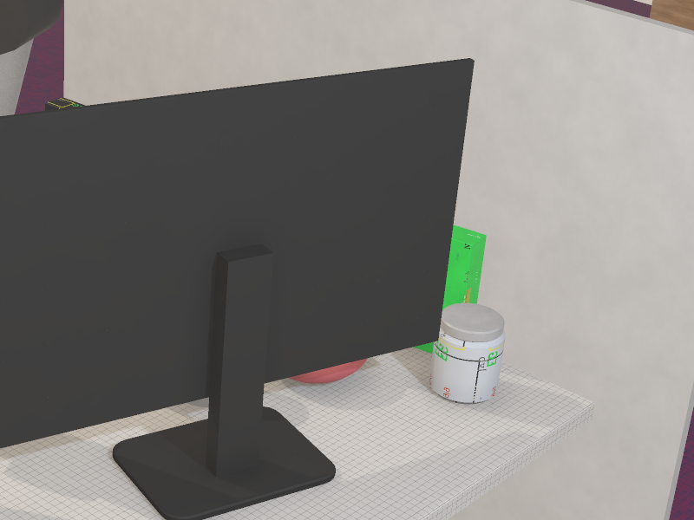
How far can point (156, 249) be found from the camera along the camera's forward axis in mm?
1531

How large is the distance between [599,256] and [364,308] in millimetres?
585

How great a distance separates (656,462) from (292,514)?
792 mm

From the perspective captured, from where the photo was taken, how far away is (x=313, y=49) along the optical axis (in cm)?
243.6

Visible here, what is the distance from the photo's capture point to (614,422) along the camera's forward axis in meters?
2.259

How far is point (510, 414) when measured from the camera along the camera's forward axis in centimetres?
186.9

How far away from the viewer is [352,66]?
239.2 centimetres

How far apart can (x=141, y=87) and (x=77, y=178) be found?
1.316m

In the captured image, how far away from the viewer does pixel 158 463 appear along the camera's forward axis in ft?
5.533

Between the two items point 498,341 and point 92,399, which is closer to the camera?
point 92,399

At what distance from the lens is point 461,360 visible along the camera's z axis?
185.1 centimetres

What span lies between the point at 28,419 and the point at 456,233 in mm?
650

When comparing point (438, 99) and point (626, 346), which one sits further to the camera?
point (626, 346)

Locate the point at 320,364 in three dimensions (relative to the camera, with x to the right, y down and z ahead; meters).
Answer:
(-0.031, 0.121, 1.725)

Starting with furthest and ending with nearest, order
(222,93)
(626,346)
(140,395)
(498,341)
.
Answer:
1. (626,346)
2. (498,341)
3. (140,395)
4. (222,93)

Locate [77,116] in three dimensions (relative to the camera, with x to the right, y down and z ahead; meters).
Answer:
(-0.257, -0.137, 1.417)

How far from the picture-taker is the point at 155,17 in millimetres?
2656
